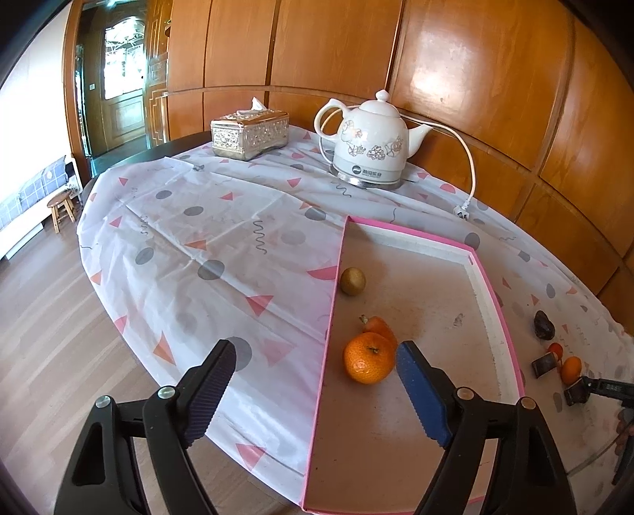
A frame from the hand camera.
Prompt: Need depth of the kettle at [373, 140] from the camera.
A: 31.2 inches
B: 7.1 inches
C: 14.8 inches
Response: C

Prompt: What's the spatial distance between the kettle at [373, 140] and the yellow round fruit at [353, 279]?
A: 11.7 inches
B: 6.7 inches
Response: A

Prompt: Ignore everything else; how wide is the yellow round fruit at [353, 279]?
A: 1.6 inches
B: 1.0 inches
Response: B

